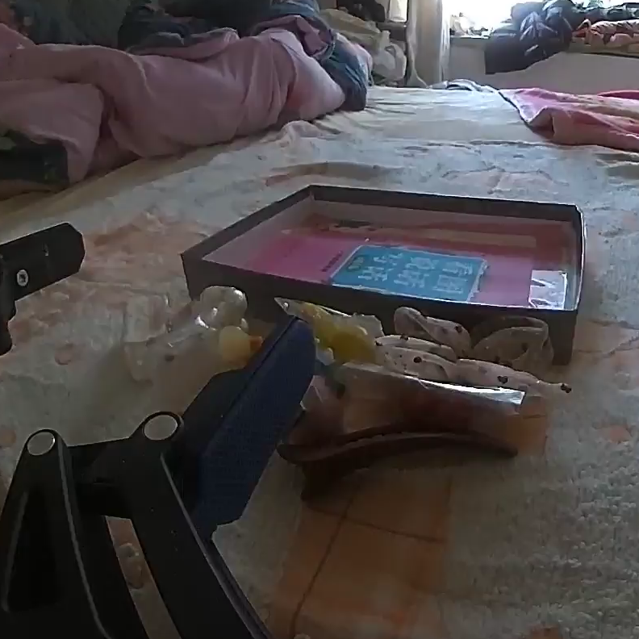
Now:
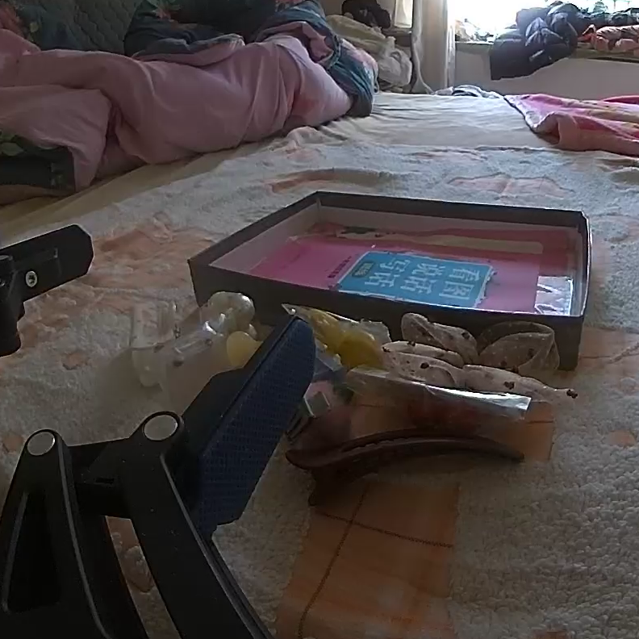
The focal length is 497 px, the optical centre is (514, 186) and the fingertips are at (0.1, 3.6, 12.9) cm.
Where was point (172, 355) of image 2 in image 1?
[164, 349]
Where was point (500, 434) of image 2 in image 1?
[494, 428]
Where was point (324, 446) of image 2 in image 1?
[317, 441]
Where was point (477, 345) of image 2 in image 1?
[470, 339]
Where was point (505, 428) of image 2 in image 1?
[499, 423]
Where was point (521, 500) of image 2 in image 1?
[515, 495]
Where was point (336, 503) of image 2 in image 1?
[328, 498]
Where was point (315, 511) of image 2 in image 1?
[307, 507]
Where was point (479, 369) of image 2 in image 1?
[472, 363]
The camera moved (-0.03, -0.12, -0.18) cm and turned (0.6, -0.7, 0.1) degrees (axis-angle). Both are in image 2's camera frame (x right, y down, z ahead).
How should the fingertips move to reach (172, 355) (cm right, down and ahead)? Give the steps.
Match in image 1: (164, 349)
Lens distortion: too large to triangulate
Estimated depth ≈ 21.9 cm
Right of the camera ≈ -19.3 cm
Down from the camera ≈ 9.6 cm
From the fingertips = (right, down, depth) - fingertips = (-19.3, 9.6, 21.9) - (0.1, 3.6, 12.9) = (-19.4, 6.0, 9.0) cm
Is that point where the fingertips would close? no
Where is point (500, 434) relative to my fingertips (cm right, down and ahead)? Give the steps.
Match in image 1: (494, 428)
Lens distortion: too large to triangulate
Estimated depth ≈ 21.6 cm
Right of the camera ≈ -0.7 cm
Down from the camera ≈ 11.9 cm
From the fingertips = (right, down, depth) - fingertips = (-0.7, 11.9, 21.6) - (0.1, 3.6, 12.9) = (-0.8, 8.3, 8.7) cm
Is that point where the fingertips would close? no
